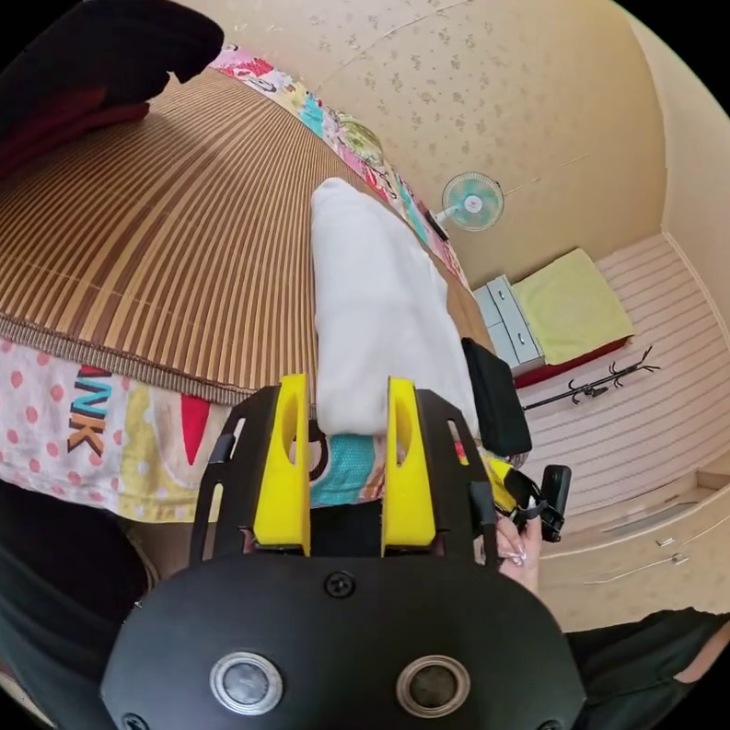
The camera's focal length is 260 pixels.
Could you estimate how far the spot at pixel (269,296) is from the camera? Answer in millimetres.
about 278 mm

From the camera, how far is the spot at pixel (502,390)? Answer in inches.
about 35.4 in

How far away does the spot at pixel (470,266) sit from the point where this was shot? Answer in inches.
about 98.9 in

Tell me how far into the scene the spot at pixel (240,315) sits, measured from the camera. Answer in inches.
about 9.5 in

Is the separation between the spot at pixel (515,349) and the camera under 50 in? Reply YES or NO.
NO

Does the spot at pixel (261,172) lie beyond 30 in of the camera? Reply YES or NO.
NO

